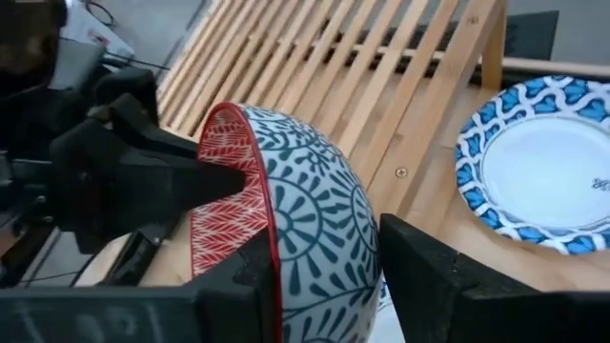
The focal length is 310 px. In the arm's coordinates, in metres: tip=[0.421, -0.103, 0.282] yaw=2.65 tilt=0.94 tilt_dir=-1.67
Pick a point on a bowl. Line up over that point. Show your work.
Bowl: pixel (305, 224)
Spot straight below the gripper: (339, 225)
Offset right in the picture ≈ 0.002 m
Offset up in the picture ≈ -0.009 m
Picture right, in the arm's axes = (cos(yaw), sin(yaw)) = (cos(2.65), sin(2.65)) = (-0.882, 0.472)
Picture up, in the arm's axes = (-sin(yaw), cos(yaw)) = (-0.472, -0.882)
Move = offset right * picture right + offset up * picture up = 0.002 * (-0.882, 0.472) + (-0.009) * (-0.472, -0.882) = (0.002, 0.009) m
Target = tip + move = (0.421, -0.103) + (0.002, 0.009) = (0.423, -0.094) m
Distance to move = sqrt(0.002^2 + 0.009^2) = 0.009 m
Lined up before the move (within 0.02 m)? 0.009 < 0.02, so yes
